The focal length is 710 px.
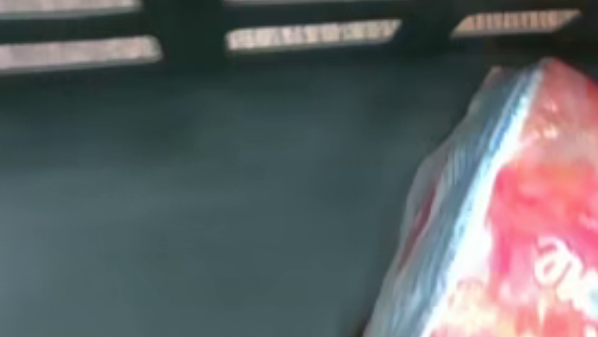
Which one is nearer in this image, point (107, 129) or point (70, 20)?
point (70, 20)

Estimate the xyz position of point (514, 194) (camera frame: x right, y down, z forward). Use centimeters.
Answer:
(3.5, 0.4, 11.0)

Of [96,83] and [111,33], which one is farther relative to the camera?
[96,83]

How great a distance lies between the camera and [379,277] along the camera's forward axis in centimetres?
13.3

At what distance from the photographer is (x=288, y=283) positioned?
0.132 m

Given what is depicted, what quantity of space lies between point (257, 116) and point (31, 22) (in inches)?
1.68

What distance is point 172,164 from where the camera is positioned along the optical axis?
12.9 cm

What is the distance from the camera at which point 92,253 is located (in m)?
0.130

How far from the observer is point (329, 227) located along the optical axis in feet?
0.432

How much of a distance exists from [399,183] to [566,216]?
0.107ft

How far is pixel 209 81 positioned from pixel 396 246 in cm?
4.5

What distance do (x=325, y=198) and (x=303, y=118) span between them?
1.5 cm

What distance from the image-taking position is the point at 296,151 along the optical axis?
130 mm

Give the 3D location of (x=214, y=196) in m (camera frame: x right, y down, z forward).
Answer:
(-0.014, 0.005, 0.130)

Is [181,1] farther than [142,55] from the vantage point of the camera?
No

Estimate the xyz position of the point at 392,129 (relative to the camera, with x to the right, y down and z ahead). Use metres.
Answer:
(0.017, -0.007, 0.129)

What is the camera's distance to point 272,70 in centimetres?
12.4

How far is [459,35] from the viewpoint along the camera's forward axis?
4.50 inches

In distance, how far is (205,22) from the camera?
0.100 metres

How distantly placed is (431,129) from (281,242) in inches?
1.35

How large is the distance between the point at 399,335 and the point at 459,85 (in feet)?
0.151
